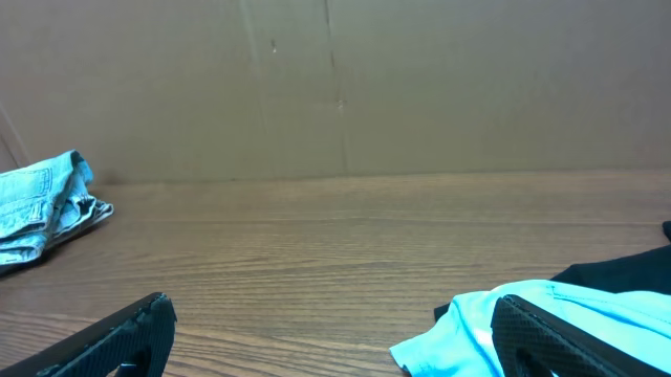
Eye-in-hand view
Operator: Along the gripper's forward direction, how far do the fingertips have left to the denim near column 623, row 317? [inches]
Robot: 5.4in.
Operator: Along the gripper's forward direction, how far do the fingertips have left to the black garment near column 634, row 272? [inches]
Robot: 7.6in.
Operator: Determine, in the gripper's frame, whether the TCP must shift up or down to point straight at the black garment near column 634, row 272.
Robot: Down.
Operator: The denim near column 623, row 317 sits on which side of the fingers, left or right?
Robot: Right.
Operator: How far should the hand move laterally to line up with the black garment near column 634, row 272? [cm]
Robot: 29.0cm right.
